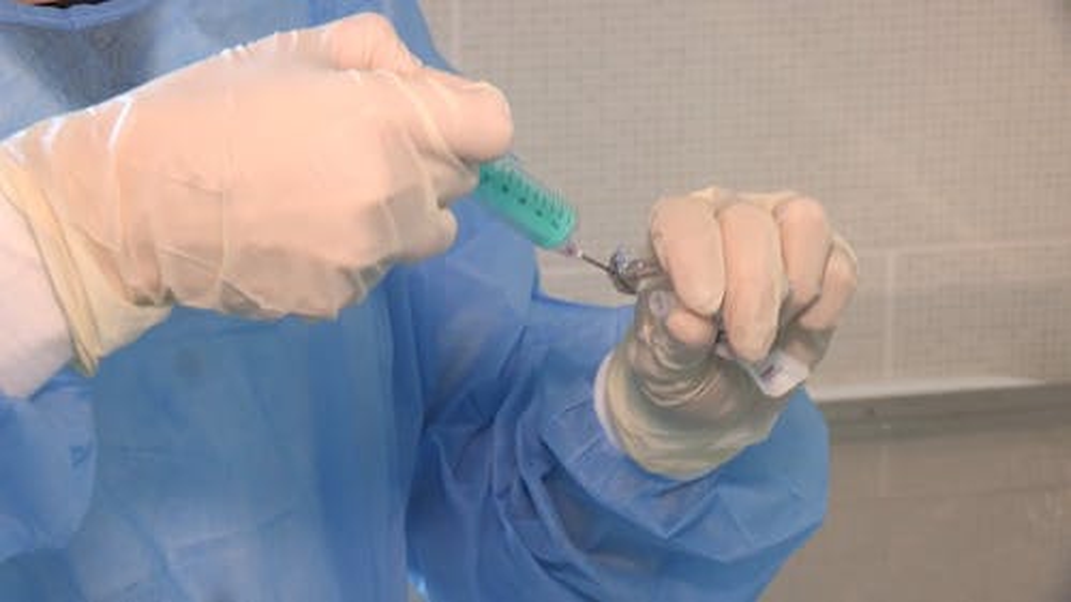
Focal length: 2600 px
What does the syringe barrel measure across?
Edge to edge, the syringe barrel spans 2.0 cm.
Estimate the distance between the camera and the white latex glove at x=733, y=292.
From where the picture was taken, the white latex glove at x=733, y=292 is about 102.2 cm away.
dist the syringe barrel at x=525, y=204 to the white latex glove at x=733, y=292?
The real-world distance between the syringe barrel at x=525, y=204 and the white latex glove at x=733, y=292 is approximately 8.9 cm.
